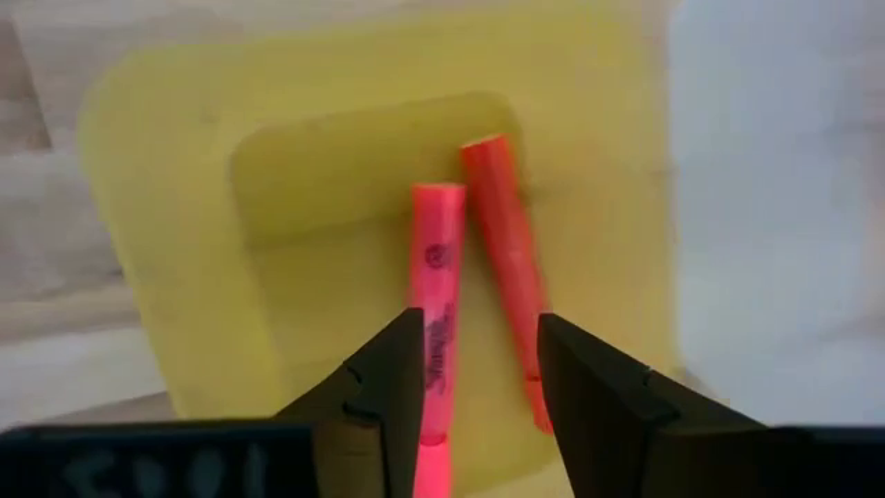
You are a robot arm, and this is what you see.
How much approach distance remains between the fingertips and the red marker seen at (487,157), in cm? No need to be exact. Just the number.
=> 6
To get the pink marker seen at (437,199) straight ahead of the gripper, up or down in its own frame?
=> up
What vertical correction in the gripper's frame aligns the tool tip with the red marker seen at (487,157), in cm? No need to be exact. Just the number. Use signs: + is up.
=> 3
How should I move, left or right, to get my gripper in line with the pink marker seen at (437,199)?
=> left
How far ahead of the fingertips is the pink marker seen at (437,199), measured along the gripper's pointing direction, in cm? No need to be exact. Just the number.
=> 5
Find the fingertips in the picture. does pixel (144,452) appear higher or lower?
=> lower
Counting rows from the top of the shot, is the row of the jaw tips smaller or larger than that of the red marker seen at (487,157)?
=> larger
